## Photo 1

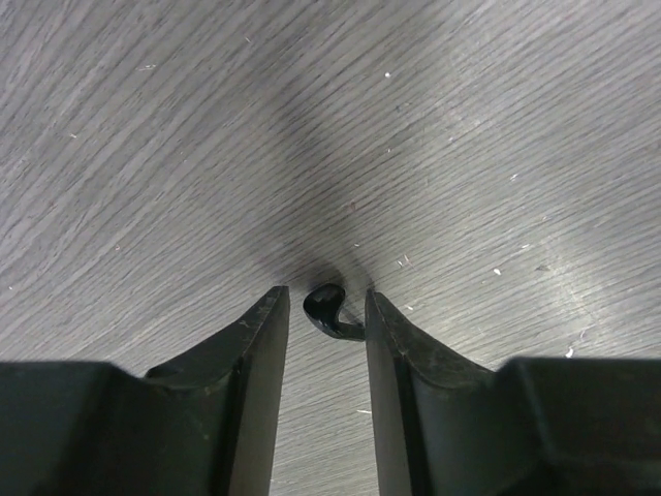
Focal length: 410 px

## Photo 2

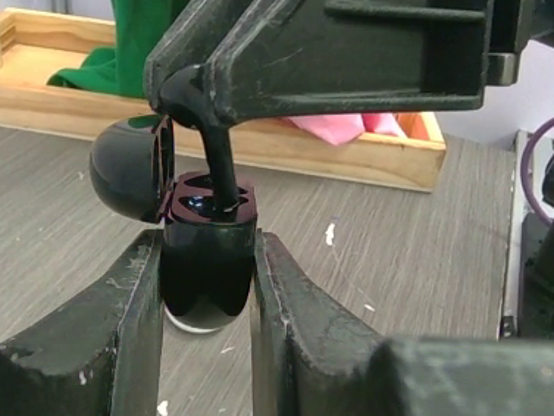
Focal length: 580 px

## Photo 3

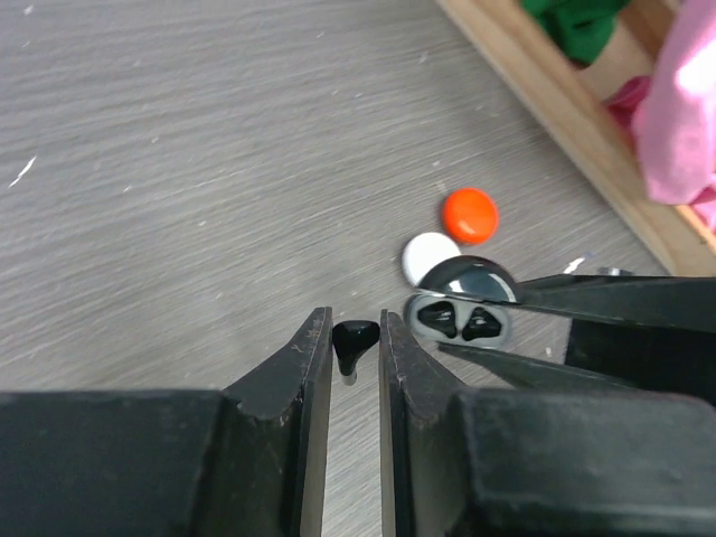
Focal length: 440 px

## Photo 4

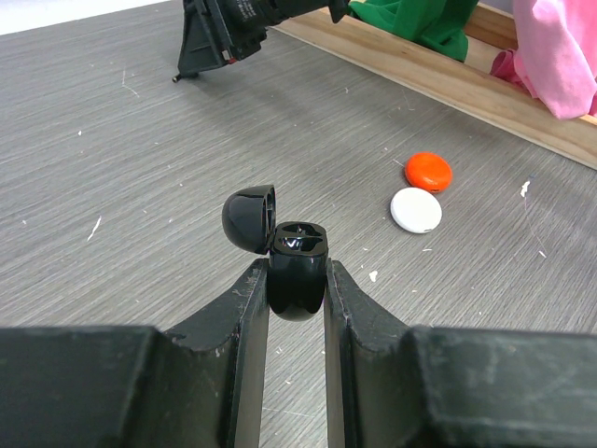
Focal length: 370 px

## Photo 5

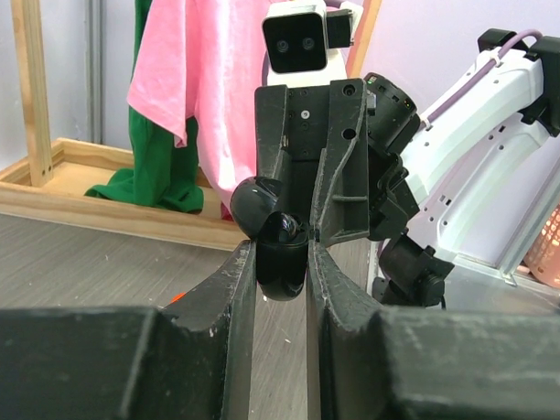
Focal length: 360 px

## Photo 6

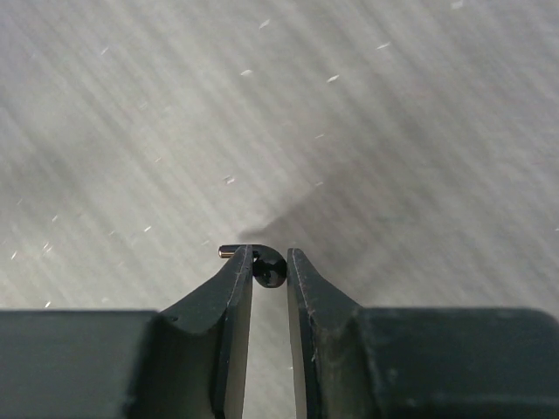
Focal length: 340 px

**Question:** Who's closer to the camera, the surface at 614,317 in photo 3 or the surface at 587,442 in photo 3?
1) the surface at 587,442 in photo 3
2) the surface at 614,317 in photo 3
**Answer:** 1)

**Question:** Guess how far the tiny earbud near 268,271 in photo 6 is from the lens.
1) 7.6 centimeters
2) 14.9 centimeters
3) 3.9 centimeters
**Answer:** 2)

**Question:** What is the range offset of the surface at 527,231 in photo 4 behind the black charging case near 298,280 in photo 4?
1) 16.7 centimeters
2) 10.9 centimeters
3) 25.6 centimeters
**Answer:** 3)

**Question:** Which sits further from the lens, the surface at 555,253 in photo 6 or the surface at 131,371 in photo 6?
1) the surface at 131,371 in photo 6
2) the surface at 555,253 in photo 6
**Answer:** 2)

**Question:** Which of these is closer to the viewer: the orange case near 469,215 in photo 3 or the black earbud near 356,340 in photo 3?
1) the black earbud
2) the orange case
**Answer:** 1)

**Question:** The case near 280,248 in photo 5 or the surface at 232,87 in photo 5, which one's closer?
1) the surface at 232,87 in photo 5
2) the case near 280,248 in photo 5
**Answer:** 2)

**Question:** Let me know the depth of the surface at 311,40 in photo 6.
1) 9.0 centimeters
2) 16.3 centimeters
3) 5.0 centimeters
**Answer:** 2)

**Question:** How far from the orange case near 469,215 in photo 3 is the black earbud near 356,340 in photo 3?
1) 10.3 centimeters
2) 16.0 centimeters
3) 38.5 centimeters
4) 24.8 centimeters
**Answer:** 4)

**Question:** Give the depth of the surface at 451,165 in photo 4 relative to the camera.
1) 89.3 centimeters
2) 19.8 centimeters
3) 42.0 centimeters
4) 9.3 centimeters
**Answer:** 3)

